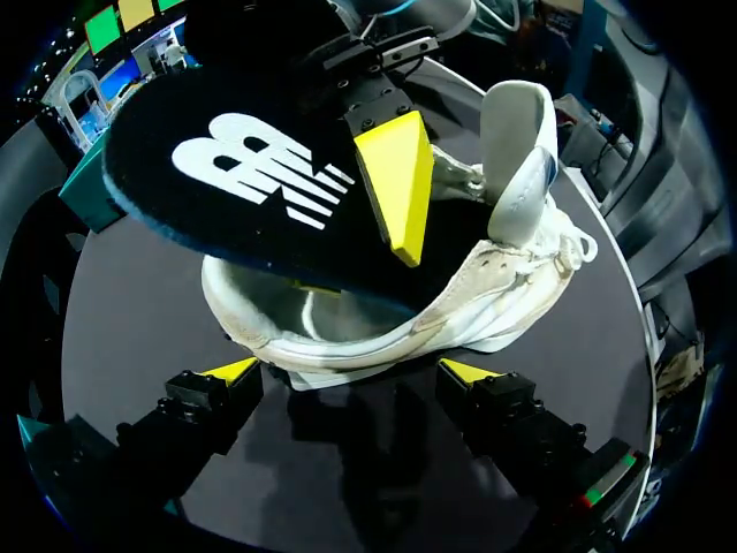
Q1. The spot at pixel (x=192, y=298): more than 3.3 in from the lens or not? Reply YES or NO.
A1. YES

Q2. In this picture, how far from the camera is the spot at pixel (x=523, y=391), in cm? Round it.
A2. approx. 6 cm

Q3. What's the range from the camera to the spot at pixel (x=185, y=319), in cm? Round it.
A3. approx. 19 cm

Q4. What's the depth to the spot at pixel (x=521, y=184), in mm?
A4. approx. 60 mm

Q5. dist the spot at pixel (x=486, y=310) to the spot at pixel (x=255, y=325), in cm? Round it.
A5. approx. 11 cm

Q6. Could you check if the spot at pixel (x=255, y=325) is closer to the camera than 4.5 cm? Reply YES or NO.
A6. NO

